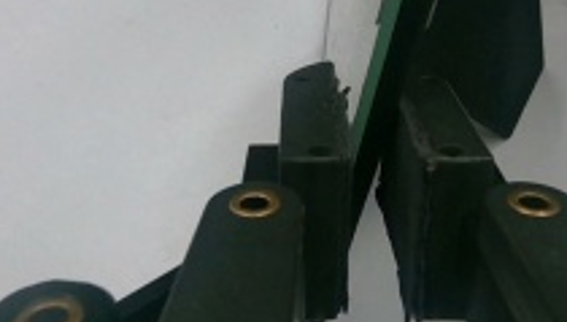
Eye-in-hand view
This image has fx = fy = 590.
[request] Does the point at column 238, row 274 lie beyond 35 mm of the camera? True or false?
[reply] true
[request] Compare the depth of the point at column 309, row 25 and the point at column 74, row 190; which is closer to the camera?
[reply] the point at column 74, row 190
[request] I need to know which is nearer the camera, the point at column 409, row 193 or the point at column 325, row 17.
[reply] the point at column 409, row 193
